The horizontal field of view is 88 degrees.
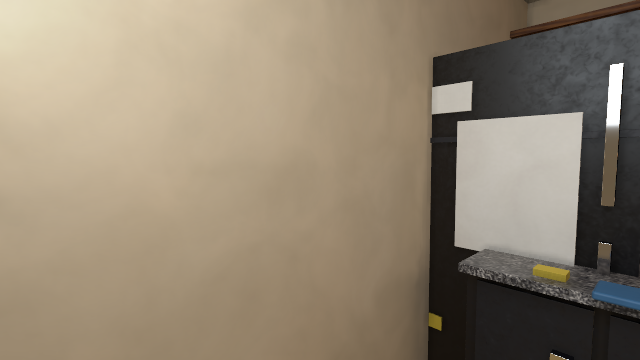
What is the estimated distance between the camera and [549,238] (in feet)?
4.889

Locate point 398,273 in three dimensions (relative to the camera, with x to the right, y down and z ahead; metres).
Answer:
(0.415, 0.494, 1.745)

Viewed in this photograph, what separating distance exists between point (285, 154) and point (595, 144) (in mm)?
1281

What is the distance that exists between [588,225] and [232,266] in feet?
4.815

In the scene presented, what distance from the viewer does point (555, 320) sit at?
1309 mm

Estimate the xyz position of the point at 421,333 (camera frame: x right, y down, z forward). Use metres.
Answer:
(0.599, 0.906, 1.948)

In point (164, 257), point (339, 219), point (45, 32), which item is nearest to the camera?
point (45, 32)

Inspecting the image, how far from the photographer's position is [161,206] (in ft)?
3.007

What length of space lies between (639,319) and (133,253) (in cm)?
164.2

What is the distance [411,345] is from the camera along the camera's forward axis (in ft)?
6.160

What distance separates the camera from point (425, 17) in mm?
1785

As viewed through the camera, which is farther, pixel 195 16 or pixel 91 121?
pixel 195 16

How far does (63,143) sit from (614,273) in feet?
6.368

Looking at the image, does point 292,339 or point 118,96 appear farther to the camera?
point 292,339

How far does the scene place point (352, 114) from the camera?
1430mm

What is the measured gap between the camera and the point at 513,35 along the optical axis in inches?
103.74

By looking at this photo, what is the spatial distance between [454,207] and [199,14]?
60.47 inches

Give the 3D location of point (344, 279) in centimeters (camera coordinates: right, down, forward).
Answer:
(10.8, 43.8, 145.5)

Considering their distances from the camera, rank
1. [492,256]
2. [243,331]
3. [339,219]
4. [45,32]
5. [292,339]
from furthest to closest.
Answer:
[492,256], [339,219], [292,339], [243,331], [45,32]

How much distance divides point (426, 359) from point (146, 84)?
2.078 meters

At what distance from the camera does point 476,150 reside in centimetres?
169.8

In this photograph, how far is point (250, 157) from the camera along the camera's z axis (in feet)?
3.607

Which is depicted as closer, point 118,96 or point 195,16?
point 118,96
